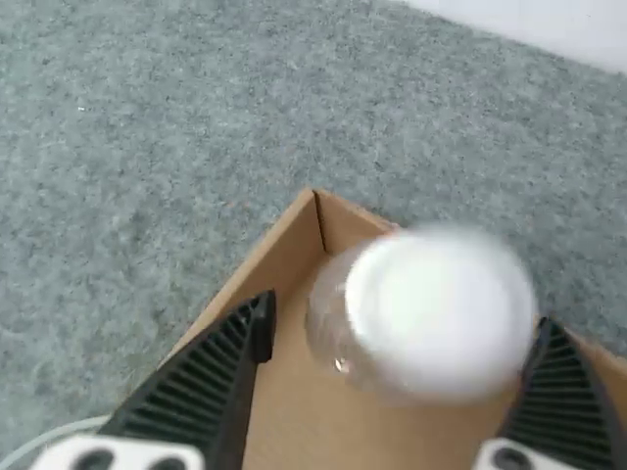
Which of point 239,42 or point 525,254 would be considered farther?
point 239,42

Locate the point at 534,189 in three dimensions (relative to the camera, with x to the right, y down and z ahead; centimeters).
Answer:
(10.7, -2.3, 22.6)

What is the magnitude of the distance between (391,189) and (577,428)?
16.1cm

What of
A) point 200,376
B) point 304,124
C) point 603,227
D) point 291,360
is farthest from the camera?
point 304,124

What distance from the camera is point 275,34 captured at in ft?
0.914

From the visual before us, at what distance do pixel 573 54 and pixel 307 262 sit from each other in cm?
19.5

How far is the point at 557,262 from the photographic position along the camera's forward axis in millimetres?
208

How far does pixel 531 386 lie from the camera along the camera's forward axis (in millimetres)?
91

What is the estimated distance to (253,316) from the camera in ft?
0.378

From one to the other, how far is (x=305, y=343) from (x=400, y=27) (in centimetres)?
20.5

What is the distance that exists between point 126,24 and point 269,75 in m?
0.106

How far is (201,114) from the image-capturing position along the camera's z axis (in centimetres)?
25.3

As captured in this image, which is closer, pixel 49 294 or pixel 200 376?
pixel 200 376

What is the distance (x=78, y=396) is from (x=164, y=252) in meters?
0.071

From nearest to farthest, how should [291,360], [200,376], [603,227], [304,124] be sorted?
[200,376], [291,360], [603,227], [304,124]

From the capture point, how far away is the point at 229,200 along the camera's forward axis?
227mm

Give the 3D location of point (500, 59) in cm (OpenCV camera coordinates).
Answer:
(10.6, -10.5, 26.5)

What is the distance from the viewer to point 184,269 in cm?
21.2

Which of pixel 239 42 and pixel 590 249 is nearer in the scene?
pixel 590 249

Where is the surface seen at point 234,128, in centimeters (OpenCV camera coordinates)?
(-5.0, -6.0, 24.7)

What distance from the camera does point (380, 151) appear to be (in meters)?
0.239

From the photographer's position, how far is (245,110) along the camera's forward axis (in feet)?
0.829

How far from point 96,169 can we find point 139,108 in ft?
0.147
